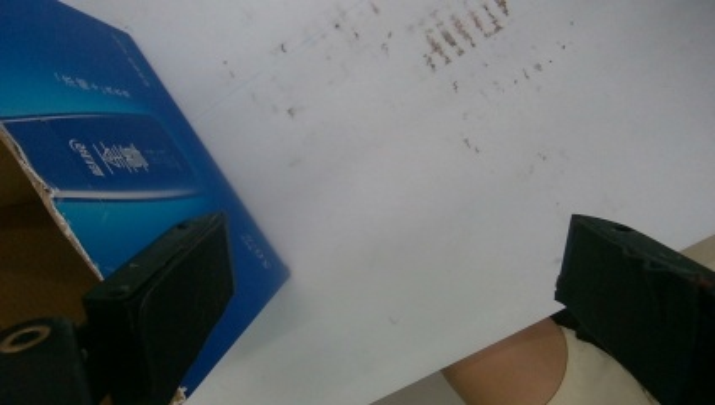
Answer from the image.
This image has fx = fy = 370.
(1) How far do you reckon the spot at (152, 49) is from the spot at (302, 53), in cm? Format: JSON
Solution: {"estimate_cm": 12.8}
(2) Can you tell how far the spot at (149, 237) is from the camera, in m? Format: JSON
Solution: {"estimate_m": 0.194}
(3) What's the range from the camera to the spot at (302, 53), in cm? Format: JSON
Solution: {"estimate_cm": 29.4}
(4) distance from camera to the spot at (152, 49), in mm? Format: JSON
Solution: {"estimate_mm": 304}
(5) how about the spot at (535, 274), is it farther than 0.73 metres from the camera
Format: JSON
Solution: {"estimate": false}
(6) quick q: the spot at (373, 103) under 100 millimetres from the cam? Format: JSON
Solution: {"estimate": false}
